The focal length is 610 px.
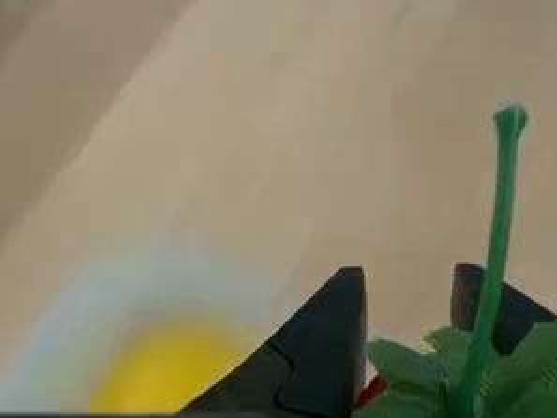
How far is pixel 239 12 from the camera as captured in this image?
0.835 feet

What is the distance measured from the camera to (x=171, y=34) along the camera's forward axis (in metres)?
0.249

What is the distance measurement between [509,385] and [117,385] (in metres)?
0.152

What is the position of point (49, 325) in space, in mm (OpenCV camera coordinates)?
(-81, 41, 226)

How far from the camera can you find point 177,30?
250 millimetres

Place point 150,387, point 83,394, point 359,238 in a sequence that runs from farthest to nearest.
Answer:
point 359,238, point 83,394, point 150,387

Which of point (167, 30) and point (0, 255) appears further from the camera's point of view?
point (167, 30)

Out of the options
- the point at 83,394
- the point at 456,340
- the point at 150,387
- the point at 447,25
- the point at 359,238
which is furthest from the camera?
the point at 447,25

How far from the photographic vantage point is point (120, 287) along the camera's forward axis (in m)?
0.231

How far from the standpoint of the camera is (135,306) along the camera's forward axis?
23.0 cm

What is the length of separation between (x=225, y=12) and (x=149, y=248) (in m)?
0.102

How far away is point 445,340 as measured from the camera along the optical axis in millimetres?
85

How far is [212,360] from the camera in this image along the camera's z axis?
194 mm

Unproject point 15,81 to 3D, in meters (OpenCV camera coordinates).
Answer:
(-0.099, -0.049, 0.239)

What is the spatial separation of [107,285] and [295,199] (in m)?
0.077

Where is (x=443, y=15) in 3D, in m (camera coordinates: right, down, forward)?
(0.075, -0.088, 0.266)

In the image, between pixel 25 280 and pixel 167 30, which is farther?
pixel 167 30

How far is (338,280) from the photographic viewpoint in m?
0.097

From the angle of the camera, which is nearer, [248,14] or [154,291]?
[154,291]

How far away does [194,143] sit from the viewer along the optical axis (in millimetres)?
243

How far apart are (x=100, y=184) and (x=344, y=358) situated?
0.183 m

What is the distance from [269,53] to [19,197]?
11.1cm

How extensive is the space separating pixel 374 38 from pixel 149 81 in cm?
9.7
